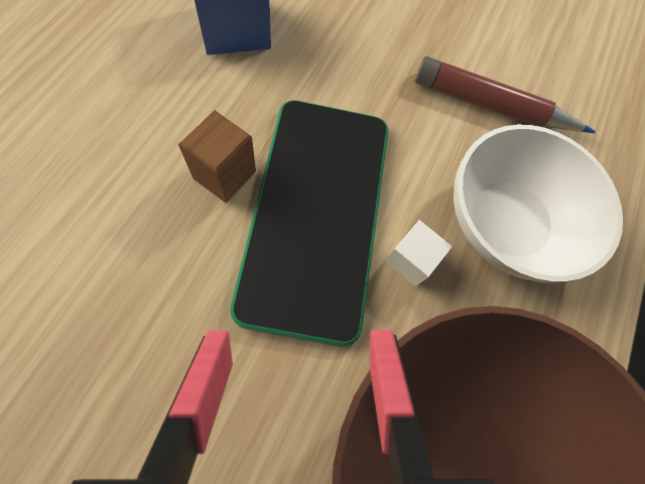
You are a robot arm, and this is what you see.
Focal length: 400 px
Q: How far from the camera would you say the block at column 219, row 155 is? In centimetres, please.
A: Approximately 20.8 centimetres
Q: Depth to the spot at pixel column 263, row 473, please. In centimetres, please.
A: Approximately 19.9 centimetres
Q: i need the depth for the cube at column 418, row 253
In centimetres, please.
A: Approximately 22.0 centimetres
